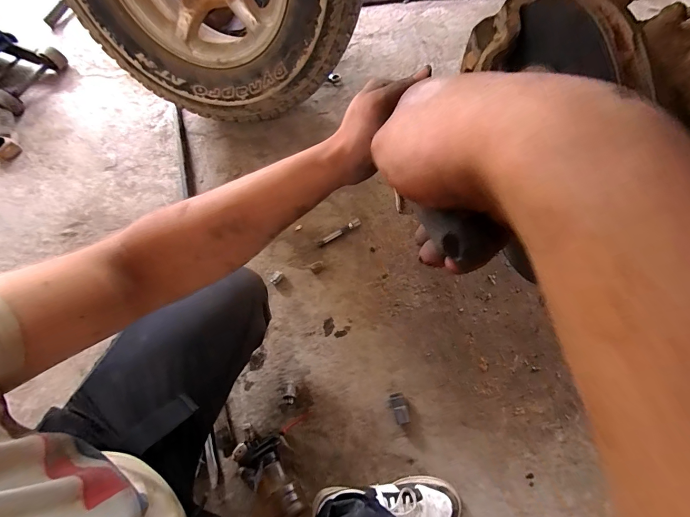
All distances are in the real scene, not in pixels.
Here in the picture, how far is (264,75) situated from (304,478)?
937 millimetres

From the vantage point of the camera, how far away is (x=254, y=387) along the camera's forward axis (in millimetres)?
758

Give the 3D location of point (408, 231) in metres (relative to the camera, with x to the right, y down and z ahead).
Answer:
(0.167, -0.071, 0.879)

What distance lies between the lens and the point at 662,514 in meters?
0.07

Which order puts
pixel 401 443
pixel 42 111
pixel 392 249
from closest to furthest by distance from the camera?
pixel 401 443, pixel 392 249, pixel 42 111

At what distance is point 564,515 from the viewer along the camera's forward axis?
25.25 inches

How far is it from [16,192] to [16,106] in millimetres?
372

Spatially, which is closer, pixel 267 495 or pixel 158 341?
pixel 158 341

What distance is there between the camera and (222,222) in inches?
12.56

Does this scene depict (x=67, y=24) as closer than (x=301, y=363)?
No

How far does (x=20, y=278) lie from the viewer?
0.824 feet

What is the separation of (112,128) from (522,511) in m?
1.51

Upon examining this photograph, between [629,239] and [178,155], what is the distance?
1179mm

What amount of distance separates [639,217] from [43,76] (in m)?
1.74

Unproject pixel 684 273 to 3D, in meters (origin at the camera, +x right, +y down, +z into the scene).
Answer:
(0.070, 0.003, 0.069)

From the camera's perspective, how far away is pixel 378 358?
30.28 inches

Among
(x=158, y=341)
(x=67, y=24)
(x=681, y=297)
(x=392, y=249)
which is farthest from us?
(x=67, y=24)

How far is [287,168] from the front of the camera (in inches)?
12.73

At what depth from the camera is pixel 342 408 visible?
73.1 centimetres

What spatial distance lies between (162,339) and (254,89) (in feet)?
2.20

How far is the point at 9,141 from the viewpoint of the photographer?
3.544 ft

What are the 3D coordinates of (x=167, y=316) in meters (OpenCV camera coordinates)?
(-0.286, 0.093, 0.539)
